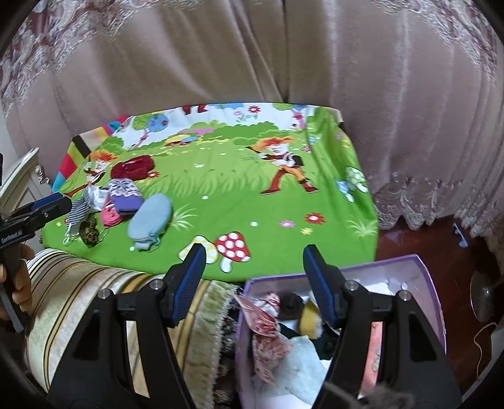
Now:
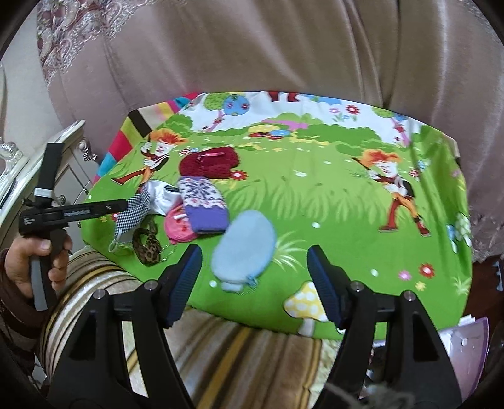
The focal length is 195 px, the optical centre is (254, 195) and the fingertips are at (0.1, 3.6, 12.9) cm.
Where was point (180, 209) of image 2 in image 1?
[110, 202]
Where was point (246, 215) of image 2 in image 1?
[152, 197]
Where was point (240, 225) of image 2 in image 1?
[147, 204]
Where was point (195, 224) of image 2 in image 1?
[117, 207]
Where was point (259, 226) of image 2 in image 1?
[160, 202]
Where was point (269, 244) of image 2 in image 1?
[165, 211]
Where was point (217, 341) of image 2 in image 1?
[119, 283]
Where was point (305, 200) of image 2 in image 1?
[199, 182]
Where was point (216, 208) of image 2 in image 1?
[133, 196]
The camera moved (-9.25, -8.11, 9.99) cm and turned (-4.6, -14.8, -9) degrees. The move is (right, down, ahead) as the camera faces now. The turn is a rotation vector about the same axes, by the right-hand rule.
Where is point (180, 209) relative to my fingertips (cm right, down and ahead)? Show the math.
Same point in image 1: (110, 202)
Lens distortion: too large to triangulate
Depth by eye ≈ 31.8 cm
Right of the camera ≈ -12.9 cm
Down from the camera ≈ 2.4 cm
Offset = (right, down, depth) - fingertips = (-12.9, 2.4, 31.8) - (0.1, 3.6, 12.9) = (-13.0, -1.2, 18.9) cm
Between the fingers? no
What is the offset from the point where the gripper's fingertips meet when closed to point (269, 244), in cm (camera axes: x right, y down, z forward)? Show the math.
Same point in image 1: (165, 211)
Lens distortion: small
Corrected for the turn = (165, 211) rotated by (4.6, 14.8, 9) degrees = (220, 185)
Parallax in y = 185 - 244 = -59 px
Pixels from centre = 185 - 195 = -10 px
Depth = (focal length · move down - pixels from centre · move ahead) / parallax = (195 · (-8.11) - (-10) · 9.99) / (-59) = (-1581.45 - (-99.9)) / (-59) = -1481.55 / (-59) = 25.1 cm
Right of the camera ≈ 2.0 cm
Down from the camera ≈ 6.5 cm
Offset = (right, down, depth) - fingertips = (2.0, 6.5, 25.1) - (0.1, 3.6, 12.9) = (1.9, 2.9, 12.2) cm
Between the fingers? no
